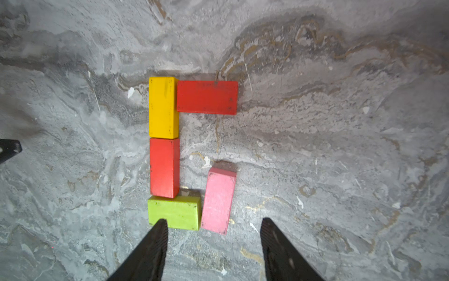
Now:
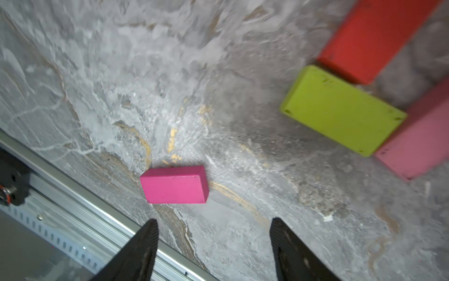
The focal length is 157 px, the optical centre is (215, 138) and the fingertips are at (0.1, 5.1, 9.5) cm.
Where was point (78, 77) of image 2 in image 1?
[59, 243]
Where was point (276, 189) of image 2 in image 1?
[184, 265]
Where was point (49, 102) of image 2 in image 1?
[48, 265]
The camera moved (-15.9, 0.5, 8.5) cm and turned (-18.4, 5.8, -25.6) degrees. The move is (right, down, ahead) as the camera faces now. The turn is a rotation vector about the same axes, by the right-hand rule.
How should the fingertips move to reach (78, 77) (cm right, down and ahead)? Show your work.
In image 1: (59, 243)
Lens distortion: small
Corrected for the turn = (59, 243) rotated by (18.4, -5.8, 25.6) degrees = (19, 112)
Parallax in x = 19 - 78 = -59 px
Pixels from centre = 19 - 215 = -196 px
Depth = (focal length × move right - pixels from centre × move ahead) / parallax = (157 × (-15.9) - (-196) × 8.5) / (-59) = (-2496.3 - (-1666)) / (-59) = -830.3 / (-59) = 14.1 cm
Right of the camera ≈ -12.3 cm
Down from the camera ≈ -5.1 cm
Offset = (right, down, depth) - fingertips = (-12.3, -5.1, 14.1) - (0.1, 5.1, 9.5) = (-12.4, -10.2, 4.6) cm
Between the fingers? no
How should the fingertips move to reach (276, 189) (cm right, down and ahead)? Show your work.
In image 1: (184, 265)
Lens distortion: small
Corrected for the turn = (184, 265) rotated by (18.4, -5.8, 25.6) degrees = (138, 177)
Parallax in x = 138 - 276 = -138 px
Pixels from centre = 138 - 215 = -77 px
Depth = (focal length × move right - pixels from centre × move ahead) / parallax = (157 × (-15.9) - (-77) × 8.5) / (-138) = (-2496.3 - (-654.5)) / (-138) = -1841.8 / (-138) = 13.3 cm
Right of the camera ≈ 5.2 cm
Down from the camera ≈ 4.0 cm
Offset = (right, down, depth) - fingertips = (5.2, 4.0, 13.3) - (0.1, 5.1, 9.5) = (5.1, -1.1, 3.8) cm
Between the fingers? no
